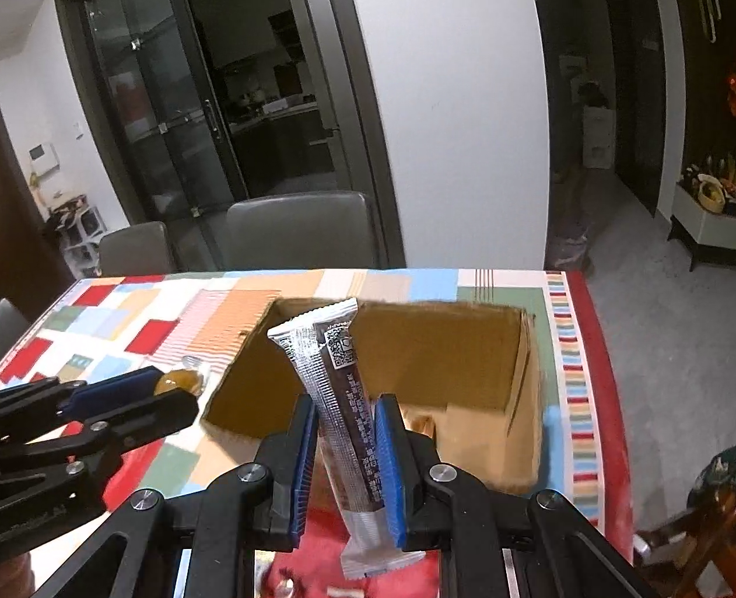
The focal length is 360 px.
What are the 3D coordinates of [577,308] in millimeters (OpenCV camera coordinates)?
(306, 12, 463)

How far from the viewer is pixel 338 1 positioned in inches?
35.69

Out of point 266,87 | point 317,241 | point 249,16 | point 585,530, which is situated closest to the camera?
point 585,530

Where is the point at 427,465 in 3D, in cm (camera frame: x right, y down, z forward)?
(1.5, 4.1, 8.3)

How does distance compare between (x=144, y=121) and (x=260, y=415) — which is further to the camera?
(x=144, y=121)

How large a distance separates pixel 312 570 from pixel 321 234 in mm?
587

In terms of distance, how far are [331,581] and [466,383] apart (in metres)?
0.229

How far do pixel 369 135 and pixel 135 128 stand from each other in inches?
52.34

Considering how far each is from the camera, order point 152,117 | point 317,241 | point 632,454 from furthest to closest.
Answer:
point 152,117, point 632,454, point 317,241

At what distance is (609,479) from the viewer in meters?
0.265

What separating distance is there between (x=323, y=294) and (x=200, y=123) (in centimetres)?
135.6

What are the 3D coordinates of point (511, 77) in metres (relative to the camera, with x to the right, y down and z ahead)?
(0.483, -0.727, 0.954)

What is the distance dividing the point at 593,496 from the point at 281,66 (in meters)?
4.089

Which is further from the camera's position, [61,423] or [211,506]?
[61,423]

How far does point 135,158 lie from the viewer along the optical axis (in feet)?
5.301

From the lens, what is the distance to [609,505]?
244mm

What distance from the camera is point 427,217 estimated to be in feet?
4.544

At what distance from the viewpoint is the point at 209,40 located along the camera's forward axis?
2.813 metres

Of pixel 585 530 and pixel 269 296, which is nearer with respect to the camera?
pixel 585 530

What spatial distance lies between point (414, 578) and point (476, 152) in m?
1.244

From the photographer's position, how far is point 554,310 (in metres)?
0.471

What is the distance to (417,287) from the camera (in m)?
0.568

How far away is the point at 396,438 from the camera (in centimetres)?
9.3
